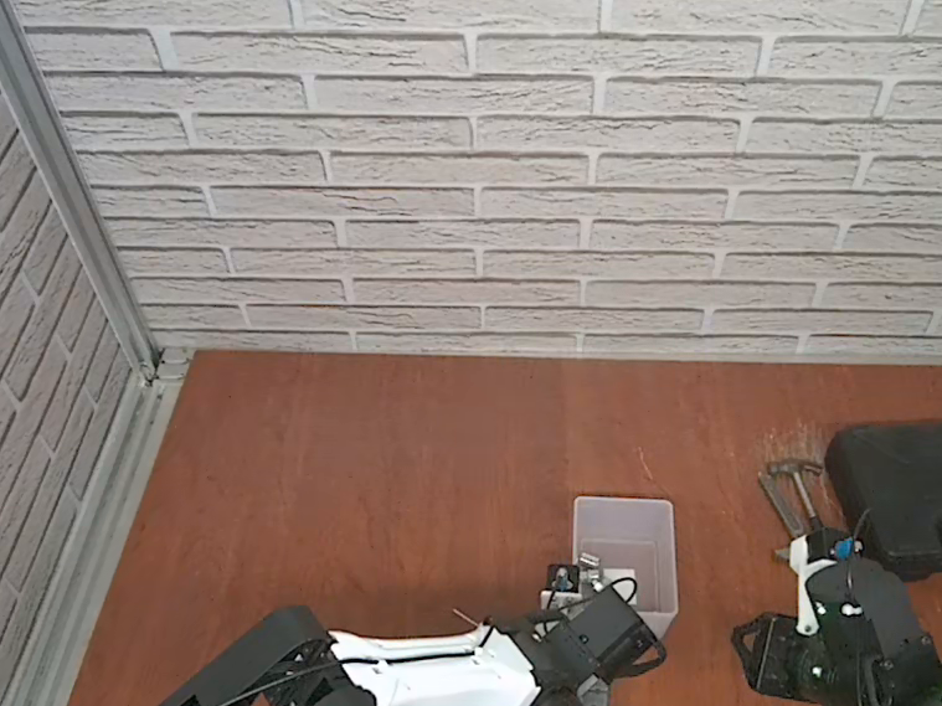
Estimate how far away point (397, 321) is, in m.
1.227
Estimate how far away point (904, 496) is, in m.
1.021
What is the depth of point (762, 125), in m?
1.002
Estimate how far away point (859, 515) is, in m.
1.022
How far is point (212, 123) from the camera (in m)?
0.997
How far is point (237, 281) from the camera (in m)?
1.178
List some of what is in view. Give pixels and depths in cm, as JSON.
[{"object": "black plastic tool case", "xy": [912, 498], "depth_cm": 101.4}]
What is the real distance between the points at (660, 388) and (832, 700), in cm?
58.9
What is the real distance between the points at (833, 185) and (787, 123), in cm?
11.0
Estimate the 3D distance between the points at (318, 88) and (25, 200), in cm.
34.3
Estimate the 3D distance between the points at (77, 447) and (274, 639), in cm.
73.1
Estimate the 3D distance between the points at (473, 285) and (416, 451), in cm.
23.2
